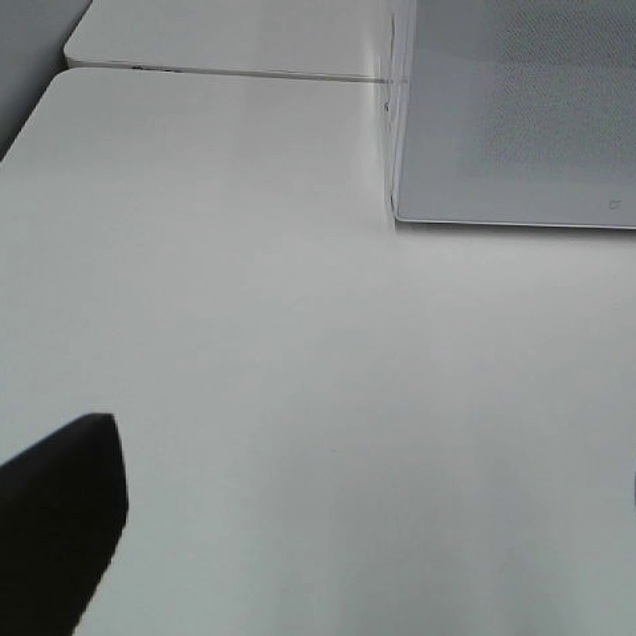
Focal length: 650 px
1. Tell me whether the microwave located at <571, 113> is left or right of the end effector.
right
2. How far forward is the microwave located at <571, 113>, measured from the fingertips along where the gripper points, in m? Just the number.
0.369
